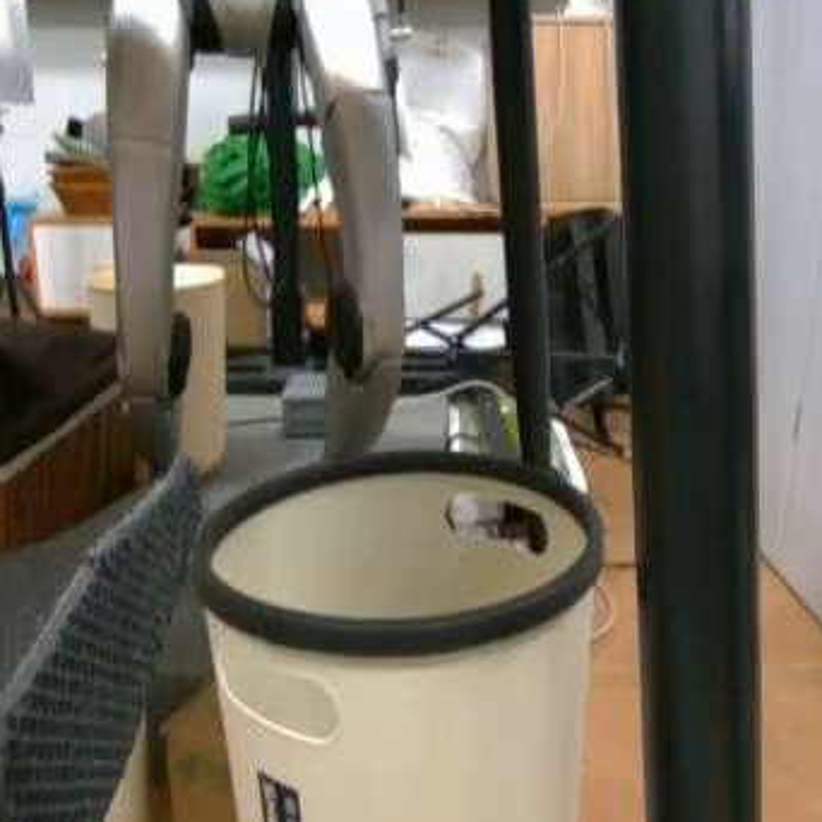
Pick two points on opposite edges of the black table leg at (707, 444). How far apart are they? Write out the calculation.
Actual size ≈ 4.5 cm
Edges: (636, 446), (754, 443)
Size in the image = √((754 − 636)² + (446 − 443)²) = 118 px
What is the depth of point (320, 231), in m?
2.254
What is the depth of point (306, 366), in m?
1.939
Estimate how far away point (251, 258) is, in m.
2.184
